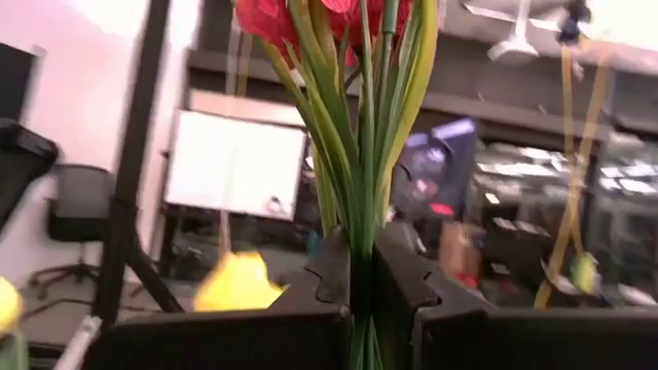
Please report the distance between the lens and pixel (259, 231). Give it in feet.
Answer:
10 feet
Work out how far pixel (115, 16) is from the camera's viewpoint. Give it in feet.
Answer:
9 feet
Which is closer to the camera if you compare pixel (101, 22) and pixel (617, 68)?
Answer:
pixel (101, 22)
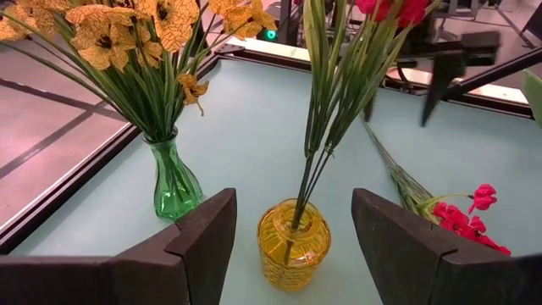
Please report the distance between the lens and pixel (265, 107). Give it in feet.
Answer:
2 feet
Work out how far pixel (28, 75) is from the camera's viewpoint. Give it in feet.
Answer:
7 feet
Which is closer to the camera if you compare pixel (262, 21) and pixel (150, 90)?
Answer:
pixel (262, 21)
